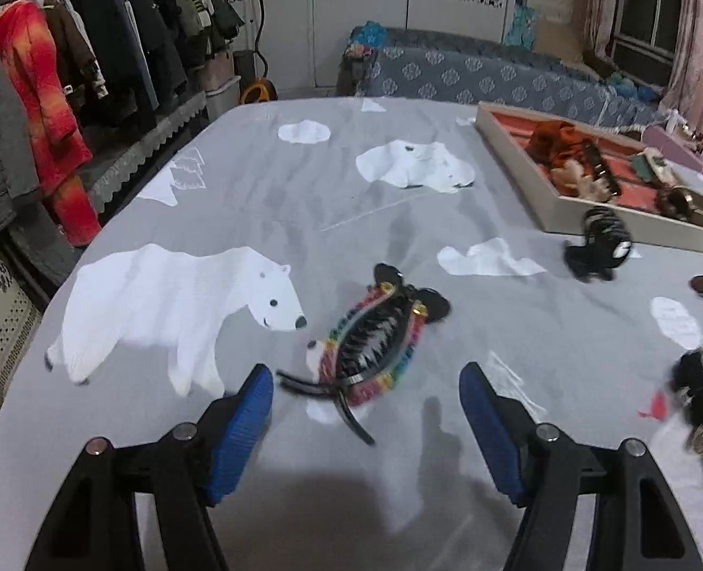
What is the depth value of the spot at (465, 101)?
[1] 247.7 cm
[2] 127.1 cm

2

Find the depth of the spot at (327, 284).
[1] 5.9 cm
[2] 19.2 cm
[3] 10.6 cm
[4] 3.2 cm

2

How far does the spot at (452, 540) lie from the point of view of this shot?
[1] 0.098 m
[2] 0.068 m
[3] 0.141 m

1

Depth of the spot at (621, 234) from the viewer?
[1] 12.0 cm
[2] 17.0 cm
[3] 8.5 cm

2

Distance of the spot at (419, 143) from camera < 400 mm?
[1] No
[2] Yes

2

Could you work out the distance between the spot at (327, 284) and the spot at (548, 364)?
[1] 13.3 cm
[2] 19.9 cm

1

